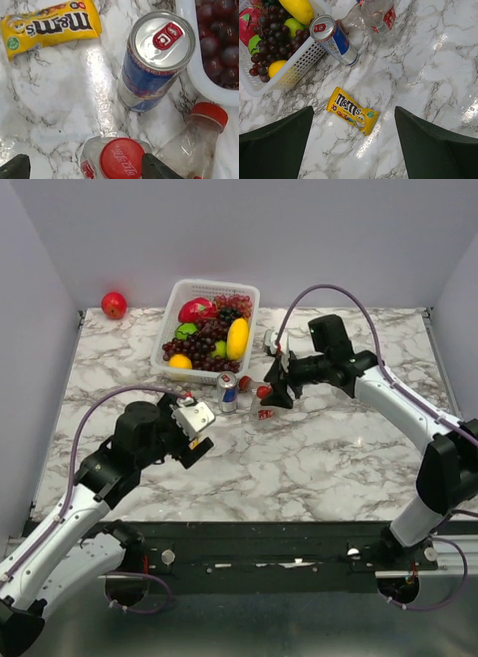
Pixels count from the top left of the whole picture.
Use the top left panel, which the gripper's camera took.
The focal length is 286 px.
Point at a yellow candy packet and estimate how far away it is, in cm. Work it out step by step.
Location: (49, 24)
Edge pixels: (2, 39), (98, 14)
Apparent span = sqrt((98 - 2)**2 + (39 - 14)**2) = 99 px
Physical span ~ 12.2 cm
Distance = focal length * physical span / apparent span = 286 * 12.2 / 99 = 35.2 cm
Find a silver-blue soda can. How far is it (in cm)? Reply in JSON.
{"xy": [155, 57], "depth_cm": 21.8}
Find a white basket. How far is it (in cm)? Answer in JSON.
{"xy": [238, 97], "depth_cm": 23.9}
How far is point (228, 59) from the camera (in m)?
0.281
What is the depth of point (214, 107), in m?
0.309
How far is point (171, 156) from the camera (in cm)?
31.2
